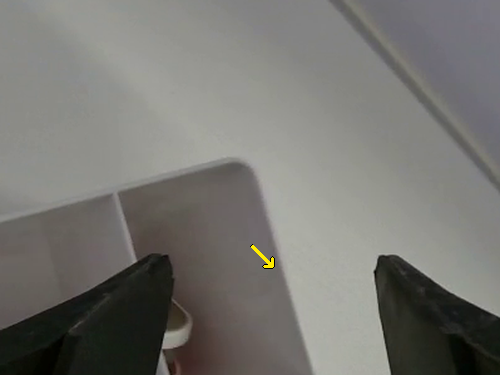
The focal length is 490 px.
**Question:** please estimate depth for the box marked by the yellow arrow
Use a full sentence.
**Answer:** From where the picture was taken, the box marked by the yellow arrow is about 19.1cm away.

